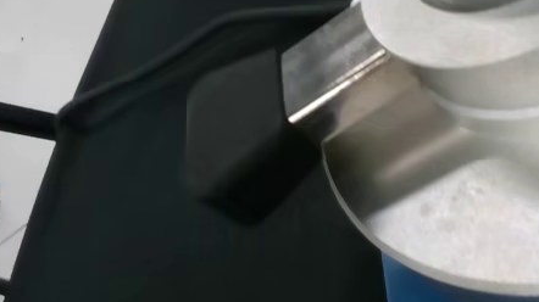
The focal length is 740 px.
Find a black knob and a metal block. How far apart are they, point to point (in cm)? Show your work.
Black knob: pixel (246, 134), depth: about 17.7 cm
Metal block: pixel (526, 141), depth: about 15.5 cm
Difference across the image: about 6.1 cm
Depth difference = 17.7 - 15.5 = 2.2 cm
Total distance = sqrt(difference across the image^2 + depth difference^2) = sqrt(6.1^2 + 2.2^2) = 6.5 cm
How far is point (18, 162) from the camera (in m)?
2.408
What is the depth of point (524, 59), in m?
0.136
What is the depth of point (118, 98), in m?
0.488
